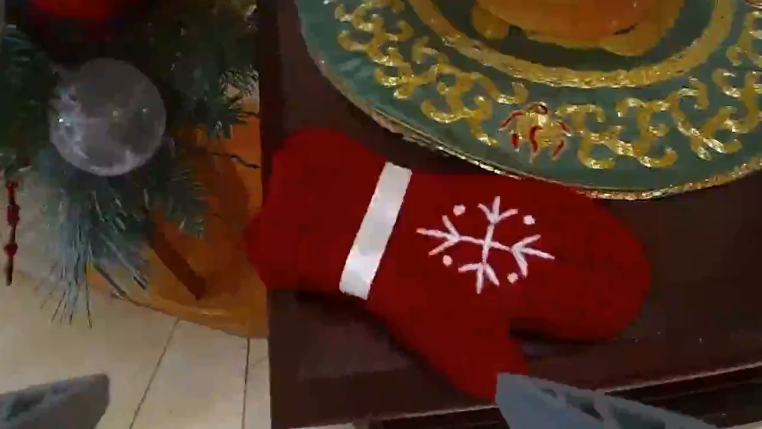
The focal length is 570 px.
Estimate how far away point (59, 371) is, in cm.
96.3
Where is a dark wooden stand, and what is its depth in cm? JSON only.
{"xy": [699, 303], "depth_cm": 17.7}
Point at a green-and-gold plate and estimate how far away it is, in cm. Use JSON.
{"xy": [374, 56], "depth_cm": 24.2}
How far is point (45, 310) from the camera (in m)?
1.028
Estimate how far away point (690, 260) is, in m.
0.183
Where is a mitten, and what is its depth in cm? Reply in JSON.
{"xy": [449, 256], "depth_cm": 17.7}
